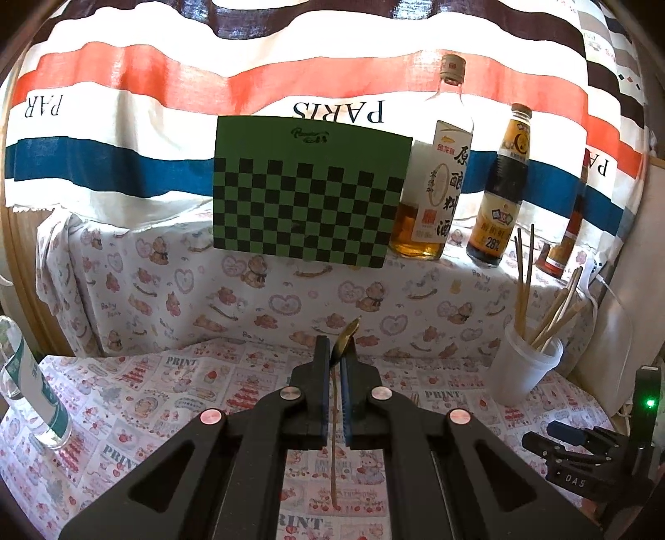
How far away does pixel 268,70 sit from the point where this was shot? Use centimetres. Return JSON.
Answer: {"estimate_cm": 21.5}
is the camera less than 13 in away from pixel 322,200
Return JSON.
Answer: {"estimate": true}
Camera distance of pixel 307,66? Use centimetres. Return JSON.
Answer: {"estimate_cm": 22.1}
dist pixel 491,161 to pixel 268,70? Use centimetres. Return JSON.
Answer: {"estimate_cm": 31.0}
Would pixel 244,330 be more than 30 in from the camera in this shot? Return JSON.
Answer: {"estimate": false}
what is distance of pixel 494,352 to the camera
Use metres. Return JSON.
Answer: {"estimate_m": 0.349}
